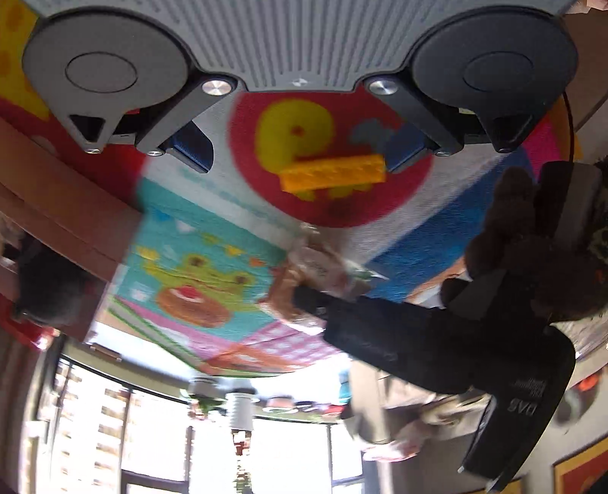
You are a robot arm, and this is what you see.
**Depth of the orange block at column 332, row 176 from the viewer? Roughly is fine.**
approximately 18 cm

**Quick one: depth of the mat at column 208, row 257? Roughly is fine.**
approximately 25 cm

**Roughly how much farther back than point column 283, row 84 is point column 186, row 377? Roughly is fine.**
approximately 225 cm

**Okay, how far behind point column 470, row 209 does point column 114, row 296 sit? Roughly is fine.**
approximately 9 cm

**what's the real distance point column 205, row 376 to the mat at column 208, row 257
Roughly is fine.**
approximately 245 cm

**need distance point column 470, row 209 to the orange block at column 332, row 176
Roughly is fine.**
approximately 13 cm

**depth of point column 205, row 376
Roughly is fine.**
approximately 223 cm

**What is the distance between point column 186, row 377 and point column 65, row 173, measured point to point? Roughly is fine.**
approximately 269 cm

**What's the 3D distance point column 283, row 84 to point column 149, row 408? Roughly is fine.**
approximately 314 cm

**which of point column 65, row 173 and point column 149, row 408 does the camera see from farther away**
point column 149, row 408

